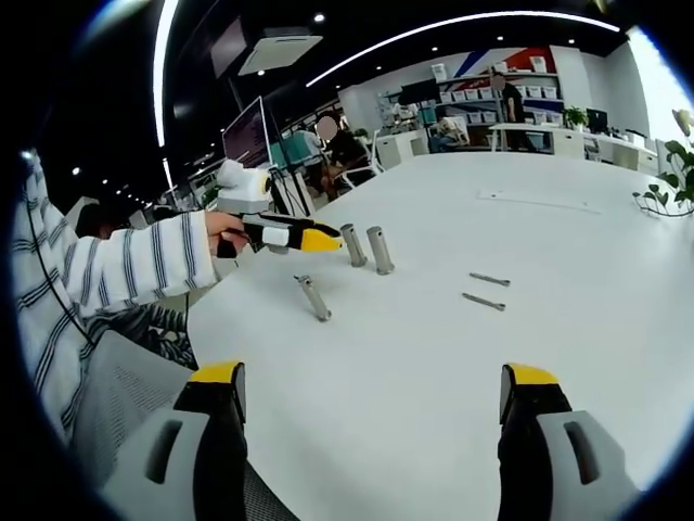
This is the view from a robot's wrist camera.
When you look at this photo, can you tell me which of the two, pixel <349, 166> or pixel <229, 379>, is positioned farther away from the camera that took it?
Answer:
Pixel <349, 166>.
Where along the depth axis is pixel <320, 197>, counting from the camera? No need to be exact.
Answer:
313 cm.
Tell me the distance between the camera and pixel <285, 170>. No need to be exact.
Answer:
185 cm.
Is the camera more than 37 cm away from pixel <243, 127>? Answer yes or no.
Answer:
Yes.
Pixel <322, 290> — depth? No need to be exact.
Answer:
33 cm.
